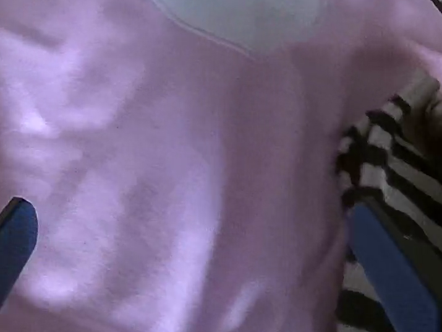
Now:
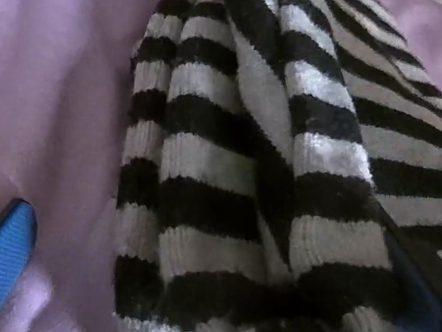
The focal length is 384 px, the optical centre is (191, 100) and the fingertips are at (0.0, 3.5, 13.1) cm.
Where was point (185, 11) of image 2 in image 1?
[395, 131]
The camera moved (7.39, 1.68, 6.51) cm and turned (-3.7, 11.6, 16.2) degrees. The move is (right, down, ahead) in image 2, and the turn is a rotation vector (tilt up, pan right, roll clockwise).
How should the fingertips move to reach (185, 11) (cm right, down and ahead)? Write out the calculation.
In image 1: (395, 131)
Lens distortion: too large to triangulate
Estimated depth ≈ 16.2 cm
Right of the camera = (x - centre x) × depth / focal length = (185 - 191) × 16.2 / 384 = -0.3 cm
Down from the camera = (y - centre y) × depth / focal length = (11 - 100) × 16.2 / 384 = -3.8 cm
Offset = (right, down, depth) - fingertips = (-0.3, -3.8, 16.2) - (0.0, 3.5, 13.1) = (-0.3, -7.3, 3.1) cm
Between the fingers? no
